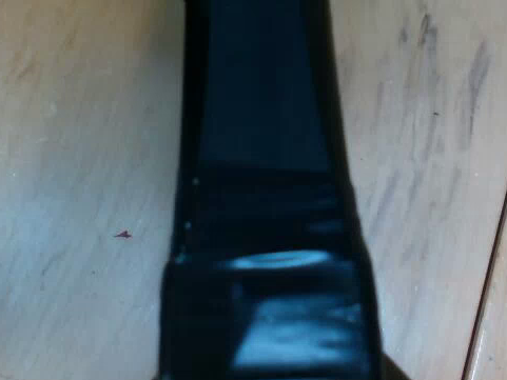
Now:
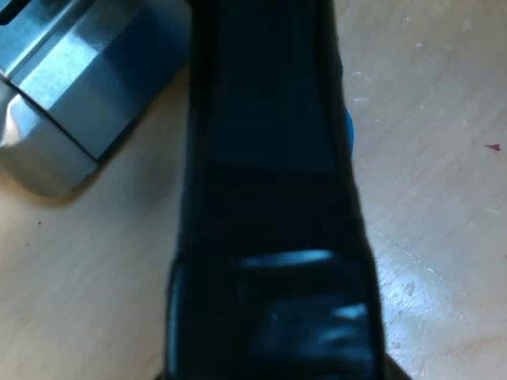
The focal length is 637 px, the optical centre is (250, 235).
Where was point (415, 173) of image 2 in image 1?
[45, 297]
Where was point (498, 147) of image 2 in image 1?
[126, 234]
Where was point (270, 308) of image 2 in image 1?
moved
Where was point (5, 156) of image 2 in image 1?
out of view
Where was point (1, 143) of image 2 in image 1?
out of view
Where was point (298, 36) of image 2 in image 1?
moved
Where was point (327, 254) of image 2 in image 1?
moved
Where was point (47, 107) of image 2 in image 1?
out of view
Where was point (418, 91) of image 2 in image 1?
[21, 202]
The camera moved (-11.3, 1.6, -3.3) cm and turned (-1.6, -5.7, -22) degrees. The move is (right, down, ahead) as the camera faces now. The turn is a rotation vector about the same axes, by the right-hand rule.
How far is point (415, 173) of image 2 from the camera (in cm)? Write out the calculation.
In image 1: (45, 297)
Lens distortion: small
Without the rotation = (45, 297) rotated by (1.6, 5.7, 22) degrees = (107, 211)
Disparity in x = 107 - 415 = -308 px
Pixels from centre = 107 - 250 = -143 px
Depth = (focal length · move right - pixels from centre · move ahead) / disparity = (637 · (-11.3) - (-143) · (-3.3)) / (-308) = (-7198.1 - 471.9) / (-308) = -7670 / (-308) = 24.9 cm
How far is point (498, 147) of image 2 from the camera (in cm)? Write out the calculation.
In image 1: (126, 234)
Lens distortion: small
Without the rotation = (126, 234) rotated by (1.6, 5.7, 22) degrees = (202, 183)
Disparity in x = 202 - 498 = -296 px
Pixels from centre = 202 - 250 = -48 px
Depth = (focal length · move right - pixels from centre · move ahead) / disparity = (637 · (-11.3) - (-48) · (-3.3)) / (-296) = (-7198.1 - 158.4) / (-296) = -7356.5 / (-296) = 24.9 cm
